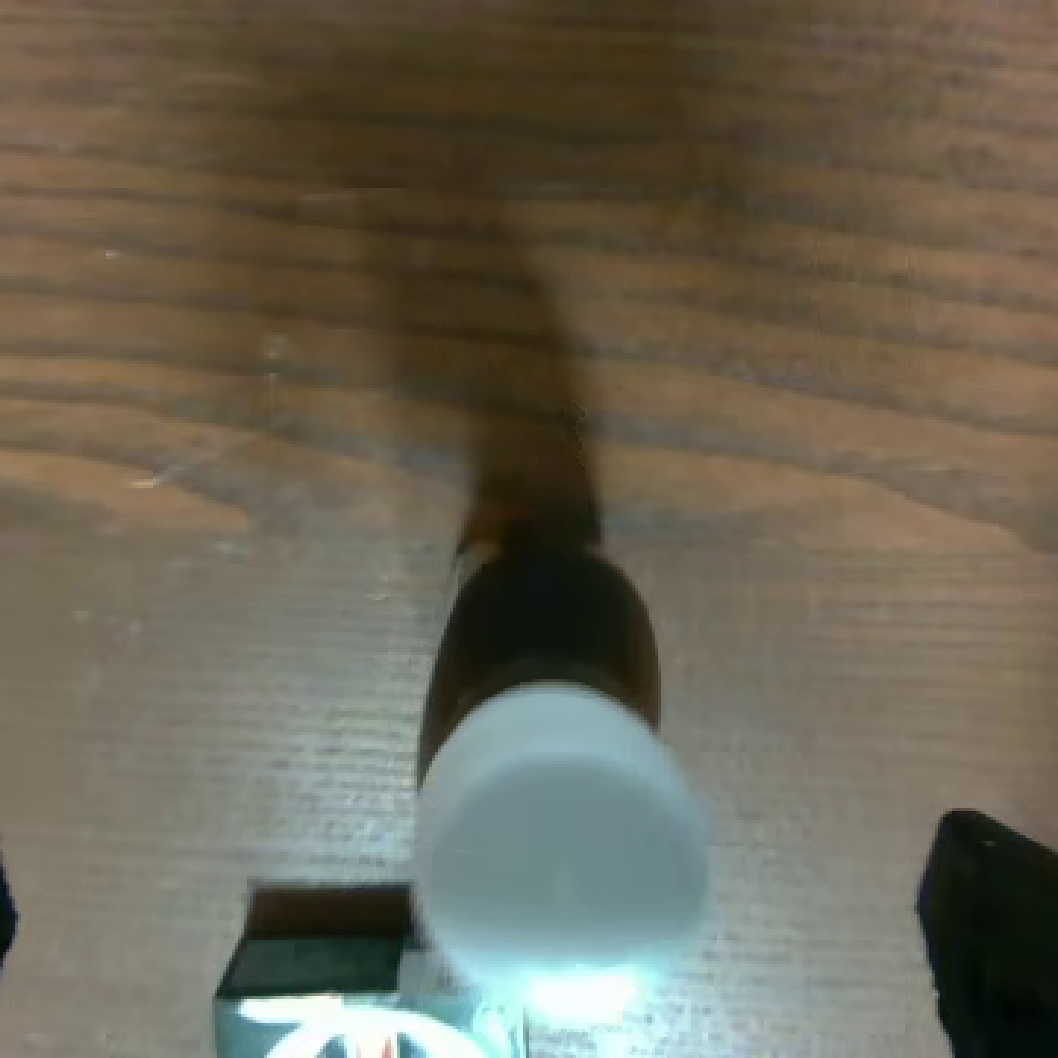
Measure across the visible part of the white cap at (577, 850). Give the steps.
Physical size: about 2.8 cm
Endpoints: (415, 850), (706, 850)
Size in the image = 706 - 415 = 291 px
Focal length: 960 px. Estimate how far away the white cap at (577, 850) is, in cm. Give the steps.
Depth = focal length * physical size / size in the image = 960 * 2.8 / 291 = 9.2 cm
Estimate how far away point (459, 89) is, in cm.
18.9
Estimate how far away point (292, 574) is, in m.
0.202
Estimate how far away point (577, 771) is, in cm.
9.0
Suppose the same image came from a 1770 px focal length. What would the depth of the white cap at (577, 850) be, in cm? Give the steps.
Depth = focal length * physical size / size in the image = 1770 * 2.8 / 291 = 17.0 cm
